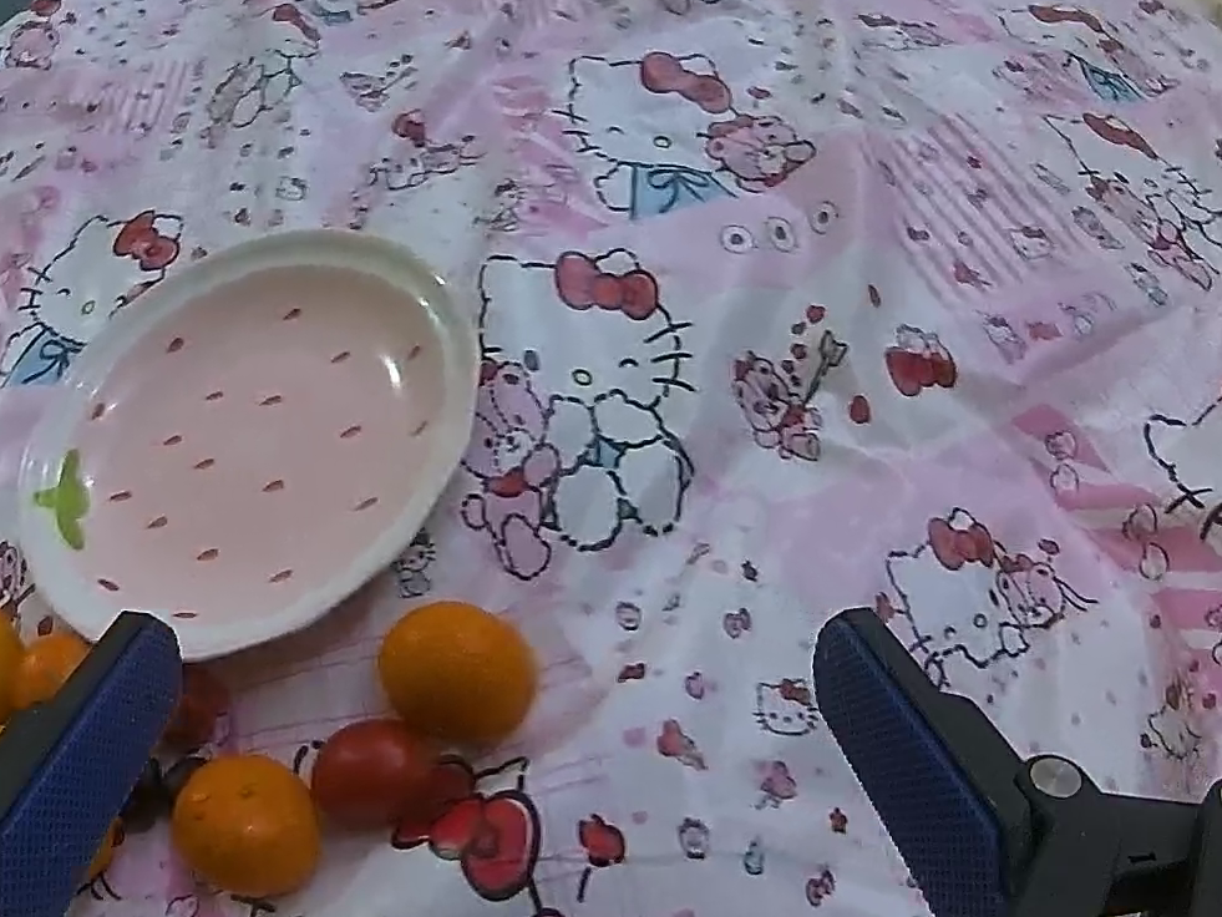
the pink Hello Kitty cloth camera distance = 28.6 cm
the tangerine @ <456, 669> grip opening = 4.4 cm
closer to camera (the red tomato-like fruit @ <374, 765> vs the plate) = the red tomato-like fruit
